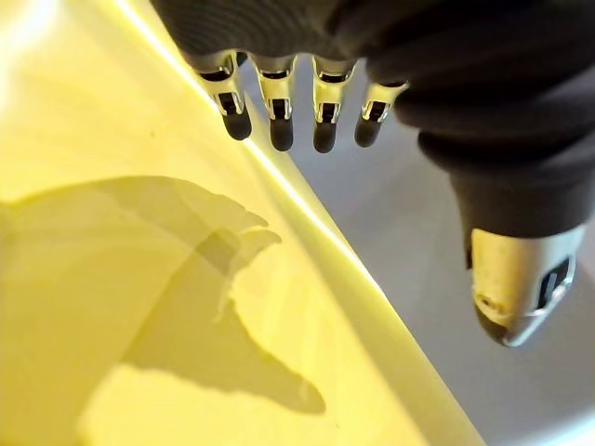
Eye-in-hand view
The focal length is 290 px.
am i right that point x=501, y=239 is further from camera than point x=248, y=395 -> no
Please tell me the depth of point x=81, y=254 as seen from the camera. Answer in millimetres. A rough figure will do. Use a full sentence. -> The camera's distance to point x=81, y=254 comes out to 102mm.
Is point x=16, y=377 or point x=14, y=16 the nearer one? Use a full sentence. -> For point x=16, y=377 versus point x=14, y=16, closer to the camera is point x=16, y=377.
Point x=37, y=103: less than 300mm from camera? -> yes
What's the distance from my viewpoint to point x=319, y=399, in millimetres? A rough figure will do. Use a full sentence. -> The camera sees point x=319, y=399 at a depth of 142mm.
